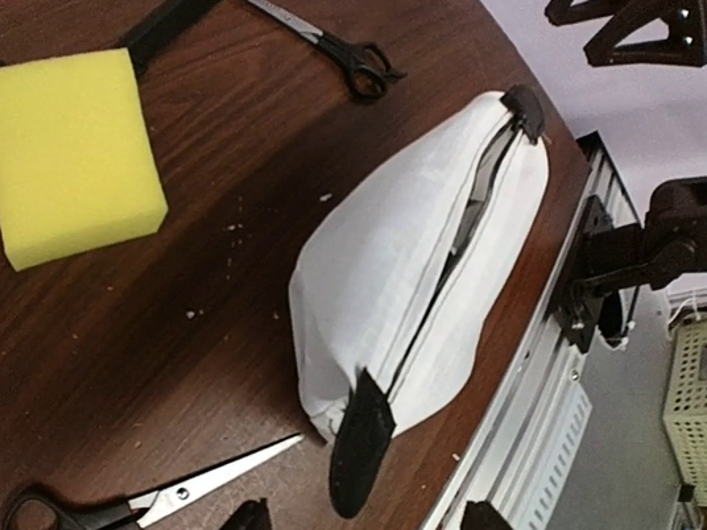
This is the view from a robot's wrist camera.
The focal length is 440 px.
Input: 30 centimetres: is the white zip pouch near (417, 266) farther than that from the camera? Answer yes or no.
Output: No.
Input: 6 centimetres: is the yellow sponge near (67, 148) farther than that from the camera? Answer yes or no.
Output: Yes.
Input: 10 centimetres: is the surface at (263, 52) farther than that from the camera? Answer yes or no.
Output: Yes.
